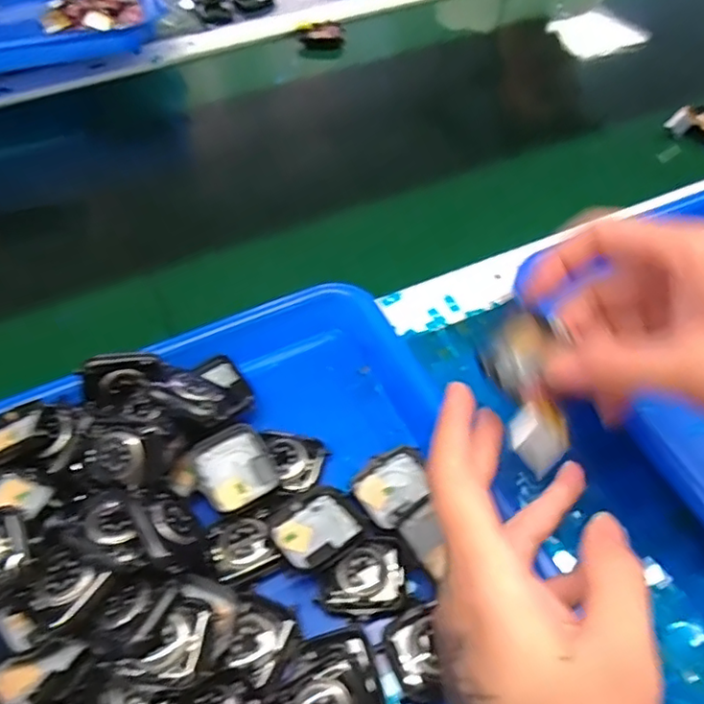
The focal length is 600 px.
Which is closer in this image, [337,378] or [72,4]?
[337,378]

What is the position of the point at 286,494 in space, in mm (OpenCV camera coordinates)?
(-35, 76, 320)

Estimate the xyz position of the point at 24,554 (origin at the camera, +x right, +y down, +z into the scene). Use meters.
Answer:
(-0.146, 0.091, 0.269)

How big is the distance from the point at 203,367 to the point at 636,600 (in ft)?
0.812

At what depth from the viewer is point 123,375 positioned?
336 mm

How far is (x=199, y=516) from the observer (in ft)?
1.012

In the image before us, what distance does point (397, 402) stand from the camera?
35.7 cm

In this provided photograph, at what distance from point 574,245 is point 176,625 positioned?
23.9 centimetres

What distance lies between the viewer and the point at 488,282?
0.419 meters

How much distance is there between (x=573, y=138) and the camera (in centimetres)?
131.8

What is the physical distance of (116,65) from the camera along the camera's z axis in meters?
0.622

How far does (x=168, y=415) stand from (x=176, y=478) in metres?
0.036

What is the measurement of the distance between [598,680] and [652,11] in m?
2.258

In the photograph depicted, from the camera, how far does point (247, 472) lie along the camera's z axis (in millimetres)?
323

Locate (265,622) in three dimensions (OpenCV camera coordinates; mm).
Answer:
(-40, 126, 280)

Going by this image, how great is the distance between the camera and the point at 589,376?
0.820ft

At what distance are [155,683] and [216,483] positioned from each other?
0.096m

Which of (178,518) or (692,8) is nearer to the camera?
(178,518)

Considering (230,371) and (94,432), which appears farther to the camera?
(230,371)

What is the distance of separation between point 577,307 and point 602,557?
0.118 metres

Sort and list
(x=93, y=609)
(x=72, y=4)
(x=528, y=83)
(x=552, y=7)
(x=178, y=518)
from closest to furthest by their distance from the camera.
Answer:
(x=93, y=609) < (x=178, y=518) < (x=72, y=4) < (x=552, y=7) < (x=528, y=83)

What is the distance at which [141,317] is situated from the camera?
116.8cm

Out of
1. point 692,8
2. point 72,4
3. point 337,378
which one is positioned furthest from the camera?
point 692,8
